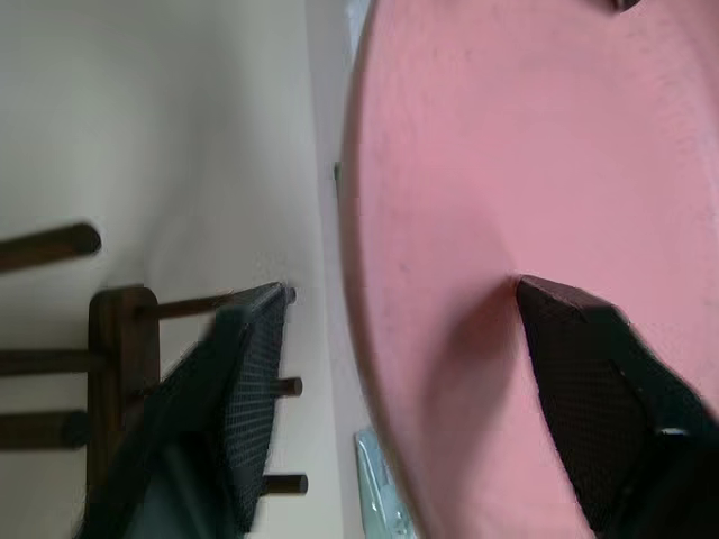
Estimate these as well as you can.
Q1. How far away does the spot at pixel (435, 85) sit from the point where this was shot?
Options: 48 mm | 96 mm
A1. 96 mm

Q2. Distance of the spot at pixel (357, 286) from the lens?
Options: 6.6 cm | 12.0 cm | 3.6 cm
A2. 6.6 cm

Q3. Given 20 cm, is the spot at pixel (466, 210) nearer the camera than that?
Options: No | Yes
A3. Yes

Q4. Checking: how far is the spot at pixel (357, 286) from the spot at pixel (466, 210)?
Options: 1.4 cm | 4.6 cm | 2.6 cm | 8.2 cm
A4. 4.6 cm

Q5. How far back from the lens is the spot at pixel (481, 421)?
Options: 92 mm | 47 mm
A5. 92 mm

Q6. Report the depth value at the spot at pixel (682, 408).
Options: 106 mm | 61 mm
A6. 61 mm

